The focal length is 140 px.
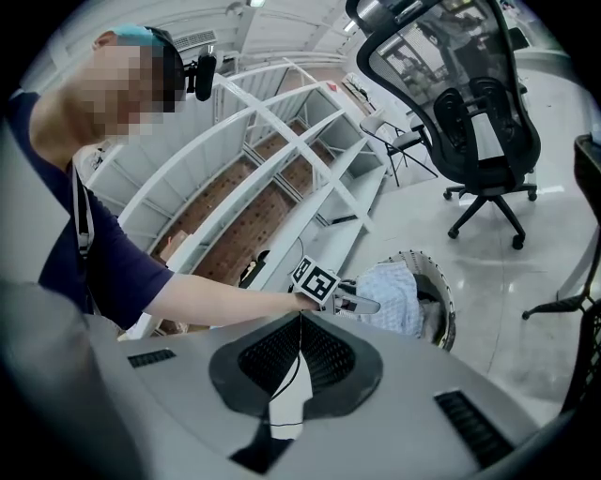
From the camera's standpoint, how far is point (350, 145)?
1643mm

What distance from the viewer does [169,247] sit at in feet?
1.959

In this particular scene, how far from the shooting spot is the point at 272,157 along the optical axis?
84.3cm

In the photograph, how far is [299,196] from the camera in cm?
156.9

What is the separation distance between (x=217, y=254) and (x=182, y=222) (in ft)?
1.459

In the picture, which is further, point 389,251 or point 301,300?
point 389,251

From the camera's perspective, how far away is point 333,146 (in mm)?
1780

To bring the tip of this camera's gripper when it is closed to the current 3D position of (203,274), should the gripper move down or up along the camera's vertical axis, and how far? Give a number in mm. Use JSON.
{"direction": "down", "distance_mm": 258}

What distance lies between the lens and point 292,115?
4.930 ft

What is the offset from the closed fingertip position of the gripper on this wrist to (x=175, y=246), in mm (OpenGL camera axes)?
(-672, 24, -510)

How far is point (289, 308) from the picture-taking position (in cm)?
26.3

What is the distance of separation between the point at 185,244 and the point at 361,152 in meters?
2.032

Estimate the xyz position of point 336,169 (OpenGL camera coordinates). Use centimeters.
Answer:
(33.1, 67.1, -122.4)

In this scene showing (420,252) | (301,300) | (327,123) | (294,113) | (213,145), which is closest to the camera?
(301,300)

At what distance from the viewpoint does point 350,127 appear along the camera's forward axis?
145.5 centimetres

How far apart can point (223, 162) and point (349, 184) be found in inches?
64.03

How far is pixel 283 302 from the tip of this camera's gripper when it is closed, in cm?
17.8

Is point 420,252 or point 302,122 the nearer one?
point 420,252

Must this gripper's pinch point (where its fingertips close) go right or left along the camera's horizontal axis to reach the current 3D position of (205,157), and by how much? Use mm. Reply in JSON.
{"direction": "left", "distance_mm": 697}

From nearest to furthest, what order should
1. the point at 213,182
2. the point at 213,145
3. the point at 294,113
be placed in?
the point at 213,145 → the point at 213,182 → the point at 294,113

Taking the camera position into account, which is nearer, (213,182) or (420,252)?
(420,252)

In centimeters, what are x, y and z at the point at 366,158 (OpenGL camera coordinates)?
(86.3, 108.3, -162.3)

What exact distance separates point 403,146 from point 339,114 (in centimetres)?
73.7

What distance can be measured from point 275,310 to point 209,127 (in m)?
1.769

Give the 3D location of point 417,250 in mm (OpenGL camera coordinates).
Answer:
(735, -64, -751)

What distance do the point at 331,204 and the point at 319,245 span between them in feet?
2.058

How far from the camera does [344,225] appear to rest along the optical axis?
1.353 metres
